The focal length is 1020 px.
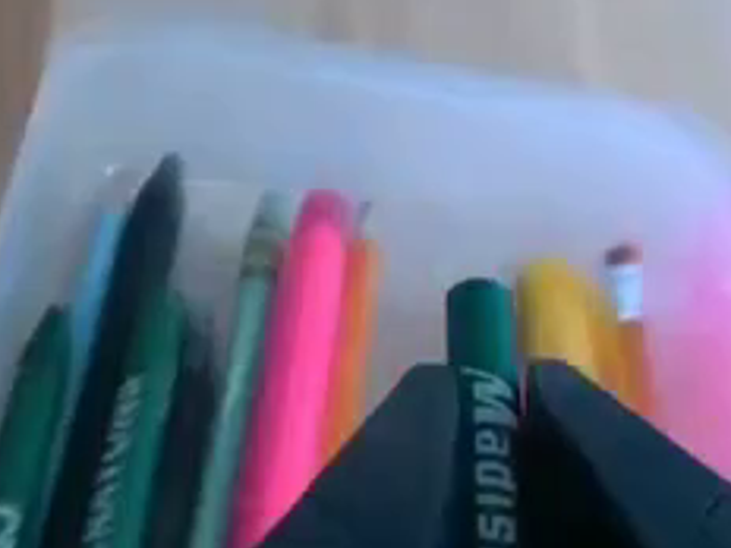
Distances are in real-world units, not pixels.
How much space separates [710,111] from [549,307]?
0.103 metres

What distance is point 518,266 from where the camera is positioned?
21.9cm

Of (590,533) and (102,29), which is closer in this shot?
(590,533)

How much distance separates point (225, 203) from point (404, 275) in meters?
0.040

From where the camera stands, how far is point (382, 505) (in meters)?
0.073

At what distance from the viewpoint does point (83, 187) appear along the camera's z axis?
20.6 centimetres

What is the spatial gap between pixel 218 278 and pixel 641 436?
0.125 meters

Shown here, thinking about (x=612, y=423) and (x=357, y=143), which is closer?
(x=612, y=423)

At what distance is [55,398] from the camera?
0.553 ft

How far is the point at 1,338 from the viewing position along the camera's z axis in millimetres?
184

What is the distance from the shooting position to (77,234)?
0.200 metres

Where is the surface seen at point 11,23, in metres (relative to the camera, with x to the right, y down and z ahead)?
(-0.079, -0.056, 0.227)

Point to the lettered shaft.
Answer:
[483, 508]

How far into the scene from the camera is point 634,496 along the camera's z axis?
7.3 cm

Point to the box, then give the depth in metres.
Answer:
(307, 168), 0.208 metres

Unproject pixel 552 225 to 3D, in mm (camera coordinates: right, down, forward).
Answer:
(40, -10, 217)

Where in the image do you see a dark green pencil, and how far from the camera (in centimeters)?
(483, 335), 10.4 centimeters

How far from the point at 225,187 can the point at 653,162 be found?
87mm

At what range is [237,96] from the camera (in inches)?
7.84
